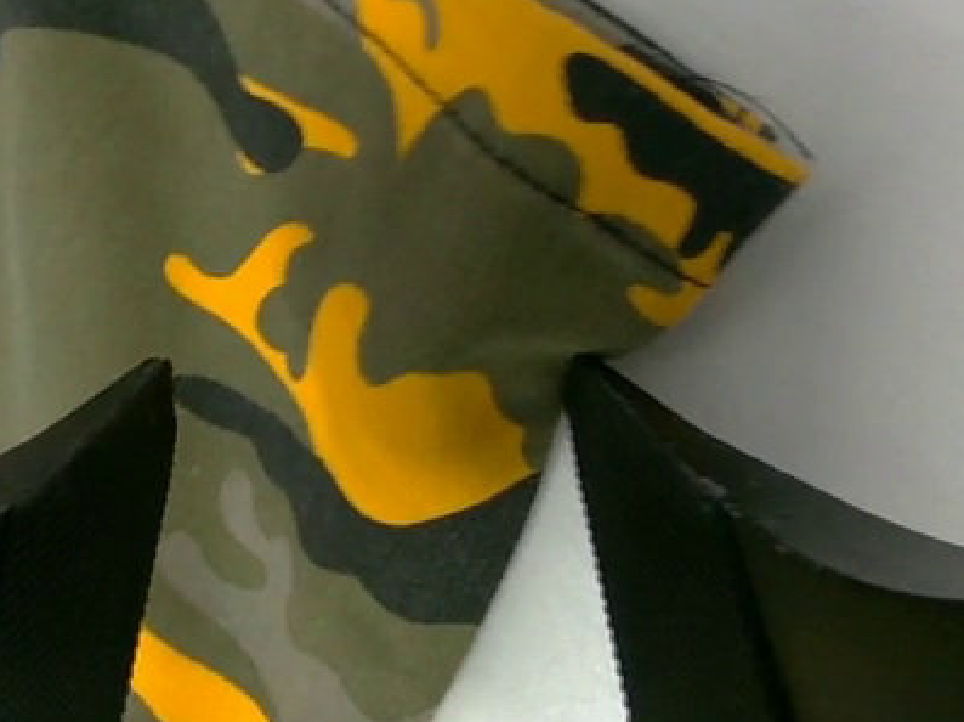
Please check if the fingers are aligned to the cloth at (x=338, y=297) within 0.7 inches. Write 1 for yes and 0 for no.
1

